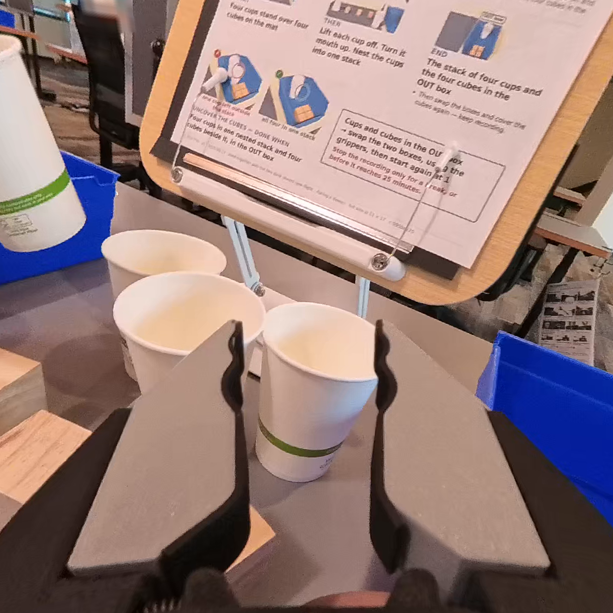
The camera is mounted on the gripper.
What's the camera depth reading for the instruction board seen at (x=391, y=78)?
12.4 inches

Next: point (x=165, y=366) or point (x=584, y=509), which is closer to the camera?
point (x=584, y=509)

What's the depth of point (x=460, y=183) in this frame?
11.5 inches

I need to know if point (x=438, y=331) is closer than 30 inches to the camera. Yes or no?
yes

